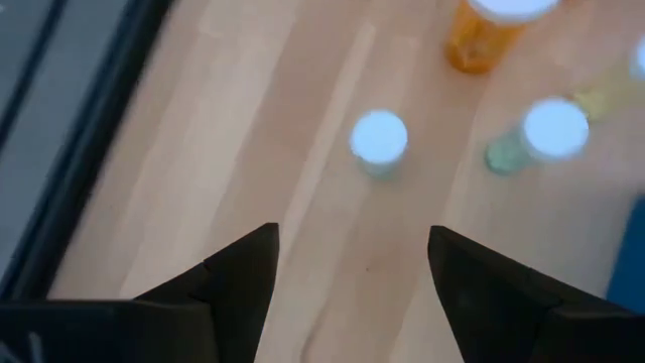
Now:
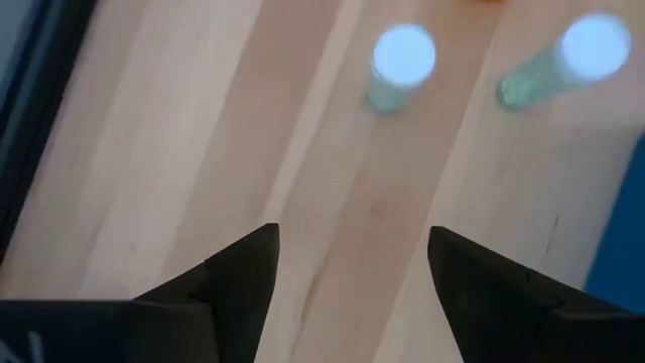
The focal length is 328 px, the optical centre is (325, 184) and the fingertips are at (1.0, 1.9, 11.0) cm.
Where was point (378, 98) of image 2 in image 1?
[367, 167]
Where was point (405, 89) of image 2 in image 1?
[383, 164]
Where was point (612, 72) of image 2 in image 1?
[576, 147]
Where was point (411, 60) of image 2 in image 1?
[386, 140]
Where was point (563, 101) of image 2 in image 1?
[552, 166]
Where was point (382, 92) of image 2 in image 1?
[368, 163]
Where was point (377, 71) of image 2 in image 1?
[356, 152]
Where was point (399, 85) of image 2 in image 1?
[376, 162]
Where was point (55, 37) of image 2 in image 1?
[104, 112]
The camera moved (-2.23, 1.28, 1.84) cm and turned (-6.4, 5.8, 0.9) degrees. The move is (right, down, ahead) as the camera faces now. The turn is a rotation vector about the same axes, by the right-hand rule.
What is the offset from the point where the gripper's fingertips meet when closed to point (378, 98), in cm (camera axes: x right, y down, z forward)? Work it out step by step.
In image 1: (367, 167)
Lens distortion: small
Corrected for the turn = (367, 167) rotated by (6.4, -5.8, -0.9) degrees = (333, 130)
Shift in x = 333 − 378 = -45 px
Pixels from centre = 333 − 325 = 8 px
Depth = (focal length × move right − pixels from centre × move ahead) / shift = (328 × (-2.23) − 8 × 1.84) / (-45) = (-731.44 − 14.72) / (-45) = -746.16 / (-45) = 16.6 cm
Right of the camera = (x − centre x) × depth / focal length = (378 − 325) × 16.6 / 328 = 2.7 cm
Down from the camera = (y − centre y) × depth / focal length = (98 − 184) × 16.6 / 328 = -4.4 cm
Offset = (right, down, depth) − fingertips = (2.7, -4.4, 16.6) − (1.0, 1.9, 11.0) = (1.7, -6.3, 5.6) cm
Is that point where the fingertips would close? no
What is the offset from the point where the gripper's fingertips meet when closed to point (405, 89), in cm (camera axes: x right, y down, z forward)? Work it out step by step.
In image 1: (383, 164)
Lens distortion: small
Corrected for the turn = (383, 164) rotated by (6.4, -5.8, -0.9) degrees = (349, 127)
Shift in x = 349 − 405 = -56 px
Pixels from centre = 349 − 325 = 24 px
Depth = (focal length × move right − pixels from centre × move ahead) / shift = (328 × (-2.23) − 24 × 1.84) / (-56) = (-731.44 − 44.16) / (-56) = -775.6 / (-56) = 13.8 cm
Right of the camera = (x − centre x) × depth / focal length = (405 − 325) × 13.8 / 328 = 3.4 cm
Down from the camera = (y − centre y) × depth / focal length = (89 − 184) × 13.8 / 328 = -4.0 cm
Offset = (right, down, depth) − fingertips = (3.4, -4.0, 13.8) − (1.0, 1.9, 11.0) = (2.4, -5.9, 2.8) cm
Is that point where the fingertips would close? no
